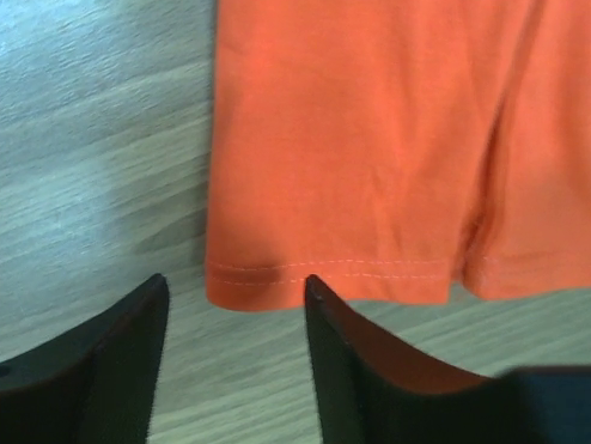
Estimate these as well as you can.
(1) What side-to-side motion aligns the claw with the hem seen at x=334, y=273? Tell me briefly.
Solution: 4 cm to the right, more or less.
(2) How much farther forward along the gripper's pointing direction is the hem seen at x=334, y=273 than the fingertips? Tell me briefly.
Solution: Estimated 2 cm.
